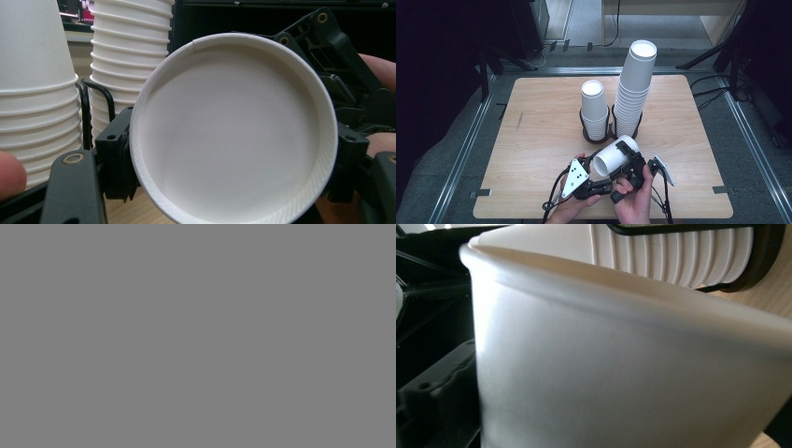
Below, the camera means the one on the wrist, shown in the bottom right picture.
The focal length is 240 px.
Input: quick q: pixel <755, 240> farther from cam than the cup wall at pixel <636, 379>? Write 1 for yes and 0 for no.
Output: 1
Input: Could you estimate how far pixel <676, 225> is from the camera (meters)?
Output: About 0.173 meters from the camera.
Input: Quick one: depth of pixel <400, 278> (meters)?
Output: About 1.528 meters.
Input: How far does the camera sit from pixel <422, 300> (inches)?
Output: 63.0 inches.
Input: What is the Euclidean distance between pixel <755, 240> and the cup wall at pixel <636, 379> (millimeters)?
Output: roughly 199 millimeters
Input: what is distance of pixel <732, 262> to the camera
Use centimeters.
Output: About 19.2 centimeters from the camera.
